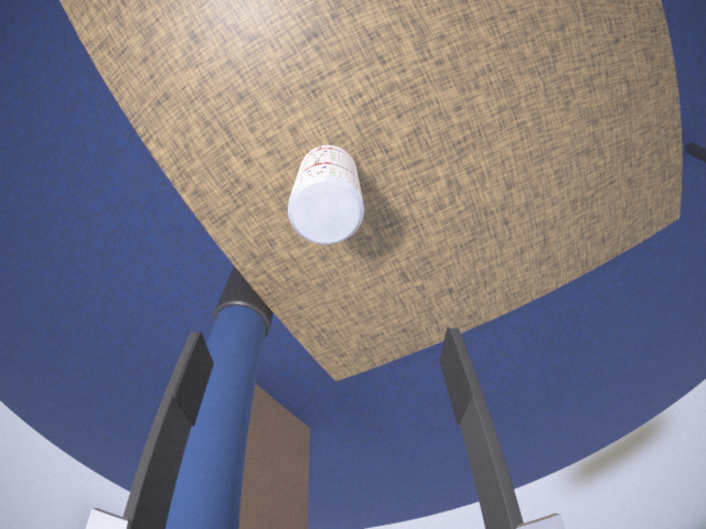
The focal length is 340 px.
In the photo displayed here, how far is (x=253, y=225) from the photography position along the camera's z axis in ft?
1.377

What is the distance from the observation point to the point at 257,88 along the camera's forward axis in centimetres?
32.8

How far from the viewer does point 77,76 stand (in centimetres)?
78.4

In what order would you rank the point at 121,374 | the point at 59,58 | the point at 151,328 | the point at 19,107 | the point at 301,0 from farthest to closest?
the point at 121,374 > the point at 151,328 > the point at 19,107 > the point at 59,58 > the point at 301,0

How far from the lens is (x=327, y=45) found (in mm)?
307

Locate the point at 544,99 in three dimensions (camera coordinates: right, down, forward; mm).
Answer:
(239, -206, 340)

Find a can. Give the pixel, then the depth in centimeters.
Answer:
(327, 196), 27.6 centimeters

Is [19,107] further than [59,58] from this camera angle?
Yes

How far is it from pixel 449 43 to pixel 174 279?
4.347ft

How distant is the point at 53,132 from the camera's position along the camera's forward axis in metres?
0.876

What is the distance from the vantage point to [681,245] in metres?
1.314

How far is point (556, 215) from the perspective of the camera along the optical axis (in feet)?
1.411

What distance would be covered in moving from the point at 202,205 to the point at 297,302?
196mm

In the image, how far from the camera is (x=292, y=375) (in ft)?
5.331

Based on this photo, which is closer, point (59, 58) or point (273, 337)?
point (59, 58)

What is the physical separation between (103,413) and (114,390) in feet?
1.643

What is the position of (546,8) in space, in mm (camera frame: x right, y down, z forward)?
(231, -307, 274)

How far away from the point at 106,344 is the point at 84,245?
65.2 cm
